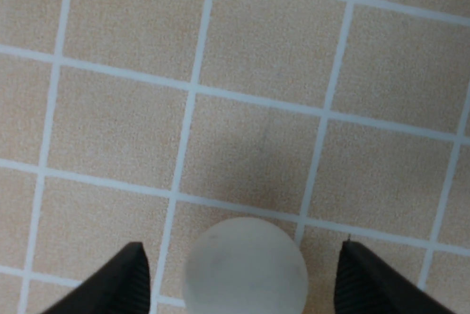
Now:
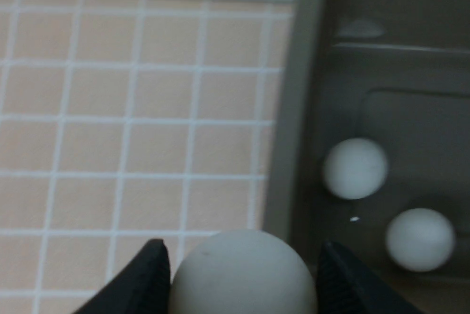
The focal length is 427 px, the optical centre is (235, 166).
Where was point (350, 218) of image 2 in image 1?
out of view
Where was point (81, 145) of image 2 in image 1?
out of view
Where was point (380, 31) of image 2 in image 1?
out of view
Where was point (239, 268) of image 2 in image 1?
moved
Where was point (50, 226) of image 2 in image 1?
out of view
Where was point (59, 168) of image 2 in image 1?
out of view
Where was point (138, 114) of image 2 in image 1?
out of view
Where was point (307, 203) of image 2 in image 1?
out of view
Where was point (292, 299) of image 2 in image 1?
moved
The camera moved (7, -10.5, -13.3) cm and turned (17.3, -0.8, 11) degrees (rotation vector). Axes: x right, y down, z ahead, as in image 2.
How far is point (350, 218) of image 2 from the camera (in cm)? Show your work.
Same point in image 1: out of view, so can't triangulate
Estimated depth ≈ 29.3 cm
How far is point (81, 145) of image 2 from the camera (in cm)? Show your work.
Same point in image 1: out of view, so can't triangulate
Estimated depth ≈ 30.7 cm
